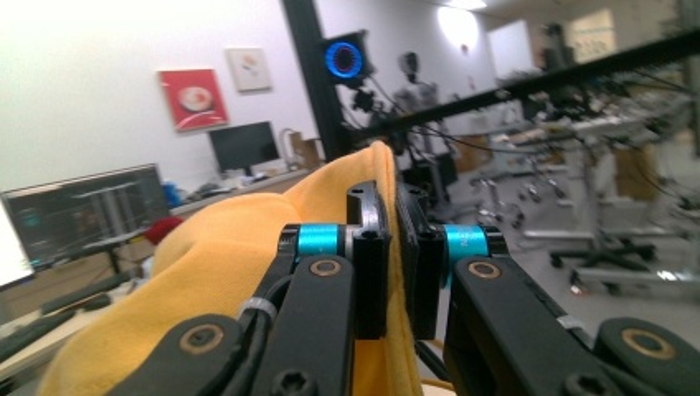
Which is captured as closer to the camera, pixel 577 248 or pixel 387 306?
pixel 387 306

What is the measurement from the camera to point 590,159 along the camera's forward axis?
190.4 centimetres

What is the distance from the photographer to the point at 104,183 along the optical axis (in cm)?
147.1

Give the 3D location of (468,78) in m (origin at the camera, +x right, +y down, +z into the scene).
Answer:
(1.906, -1.935, 5.790)

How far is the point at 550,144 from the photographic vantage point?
1.81 m

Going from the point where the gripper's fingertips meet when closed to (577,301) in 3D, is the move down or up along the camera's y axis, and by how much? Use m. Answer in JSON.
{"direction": "down", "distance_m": 0.478}

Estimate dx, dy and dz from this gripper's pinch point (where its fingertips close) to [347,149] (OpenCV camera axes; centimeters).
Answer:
(-1.9, -17.2, 110.8)

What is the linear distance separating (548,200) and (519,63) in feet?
9.89

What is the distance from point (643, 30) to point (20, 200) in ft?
16.39

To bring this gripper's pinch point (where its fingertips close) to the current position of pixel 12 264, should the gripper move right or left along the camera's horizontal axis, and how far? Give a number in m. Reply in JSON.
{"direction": "left", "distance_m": 1.197}

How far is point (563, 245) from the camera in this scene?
228.8 centimetres

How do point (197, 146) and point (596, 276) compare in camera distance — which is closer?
point (596, 276)

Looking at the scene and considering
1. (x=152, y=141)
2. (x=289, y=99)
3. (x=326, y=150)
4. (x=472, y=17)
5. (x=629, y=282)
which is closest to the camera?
(x=326, y=150)

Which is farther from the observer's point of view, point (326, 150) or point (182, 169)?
point (182, 169)

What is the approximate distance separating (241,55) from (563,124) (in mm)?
2935

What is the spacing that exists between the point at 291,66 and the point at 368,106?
3.11 m

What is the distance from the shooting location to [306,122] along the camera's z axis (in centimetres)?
392.9

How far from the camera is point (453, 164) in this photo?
157.39 inches

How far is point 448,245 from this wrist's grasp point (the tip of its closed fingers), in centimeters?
3.2

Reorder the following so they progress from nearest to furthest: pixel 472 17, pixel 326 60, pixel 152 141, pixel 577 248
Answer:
1. pixel 326 60
2. pixel 577 248
3. pixel 152 141
4. pixel 472 17

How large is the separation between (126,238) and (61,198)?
27.8 centimetres

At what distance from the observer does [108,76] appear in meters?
2.70

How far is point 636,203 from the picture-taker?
2.56m

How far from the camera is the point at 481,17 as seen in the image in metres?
5.61

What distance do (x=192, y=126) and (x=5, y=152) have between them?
4.005 feet

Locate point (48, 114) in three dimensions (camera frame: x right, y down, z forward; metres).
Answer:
(-2.063, -0.568, 2.430)

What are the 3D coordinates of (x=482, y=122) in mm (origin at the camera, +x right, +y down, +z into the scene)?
(2164, -1222, 5842)
